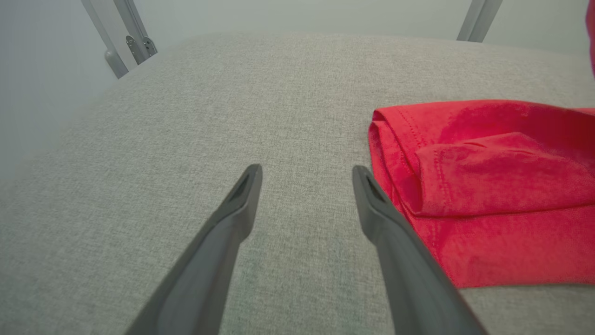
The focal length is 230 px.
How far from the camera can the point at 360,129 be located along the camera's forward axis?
0.628 feet

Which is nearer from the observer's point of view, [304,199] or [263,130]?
[304,199]

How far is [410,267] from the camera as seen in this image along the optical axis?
6.1cm

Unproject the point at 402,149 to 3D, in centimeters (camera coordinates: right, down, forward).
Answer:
(6.9, -0.6, 14.9)

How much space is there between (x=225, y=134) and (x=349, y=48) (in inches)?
8.50

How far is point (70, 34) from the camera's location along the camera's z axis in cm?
54.6

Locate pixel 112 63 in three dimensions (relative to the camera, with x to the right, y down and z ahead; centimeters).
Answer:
(-57.1, -29.0, 66.7)

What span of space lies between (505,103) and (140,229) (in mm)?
260

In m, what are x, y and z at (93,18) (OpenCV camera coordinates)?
(-0.587, -0.398, 0.605)

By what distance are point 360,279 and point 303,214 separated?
4.9cm

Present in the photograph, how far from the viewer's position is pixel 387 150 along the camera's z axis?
0.159 m

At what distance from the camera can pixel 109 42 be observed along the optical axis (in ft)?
2.185

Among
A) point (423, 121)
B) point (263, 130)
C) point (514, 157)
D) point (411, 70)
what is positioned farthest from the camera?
point (411, 70)

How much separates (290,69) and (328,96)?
2.87 inches

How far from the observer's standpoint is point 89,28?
597mm

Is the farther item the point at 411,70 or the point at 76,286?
the point at 411,70

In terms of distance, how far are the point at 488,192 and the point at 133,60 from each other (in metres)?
1.000

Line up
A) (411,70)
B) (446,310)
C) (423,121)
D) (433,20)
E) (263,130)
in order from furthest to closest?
1. (433,20)
2. (411,70)
3. (263,130)
4. (423,121)
5. (446,310)

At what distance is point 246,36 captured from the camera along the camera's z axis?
368 mm

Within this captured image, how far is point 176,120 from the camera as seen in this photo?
0.698 feet

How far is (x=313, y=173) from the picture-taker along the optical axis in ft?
0.541

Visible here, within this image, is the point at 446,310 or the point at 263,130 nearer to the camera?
the point at 446,310

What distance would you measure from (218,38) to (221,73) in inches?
5.84
